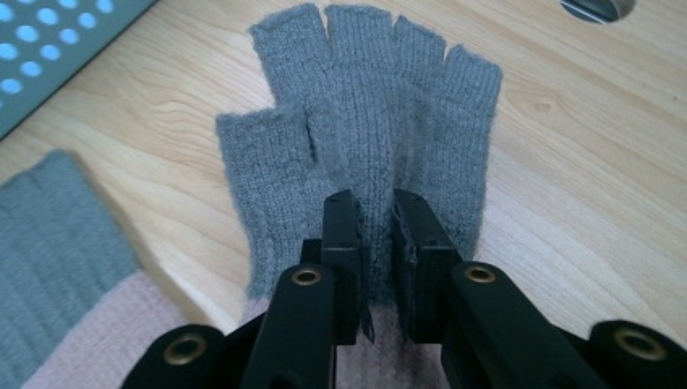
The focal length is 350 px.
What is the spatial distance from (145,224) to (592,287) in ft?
0.808

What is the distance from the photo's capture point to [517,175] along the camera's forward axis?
0.658 feet

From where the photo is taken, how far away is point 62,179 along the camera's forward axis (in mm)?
208

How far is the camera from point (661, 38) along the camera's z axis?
22.2 centimetres

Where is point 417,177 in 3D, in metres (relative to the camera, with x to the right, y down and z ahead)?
(0.024, -0.005, 0.115)

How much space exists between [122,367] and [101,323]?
0.025m

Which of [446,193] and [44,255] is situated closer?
[446,193]

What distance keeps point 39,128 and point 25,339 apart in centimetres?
13.1

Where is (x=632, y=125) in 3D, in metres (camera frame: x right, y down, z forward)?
(0.171, -0.040, 0.206)

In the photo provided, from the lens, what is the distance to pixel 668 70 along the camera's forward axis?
215 millimetres

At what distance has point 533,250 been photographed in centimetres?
18.8

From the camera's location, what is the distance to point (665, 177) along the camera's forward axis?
19.5 cm

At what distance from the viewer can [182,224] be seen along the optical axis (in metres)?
0.202

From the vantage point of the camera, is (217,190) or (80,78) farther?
(80,78)

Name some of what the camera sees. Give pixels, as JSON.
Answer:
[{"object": "grey knit", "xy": [381, 128]}]

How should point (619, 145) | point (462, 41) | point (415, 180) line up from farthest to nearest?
1. point (462, 41)
2. point (619, 145)
3. point (415, 180)

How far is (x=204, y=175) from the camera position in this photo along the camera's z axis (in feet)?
0.692

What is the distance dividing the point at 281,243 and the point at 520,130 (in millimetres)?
168
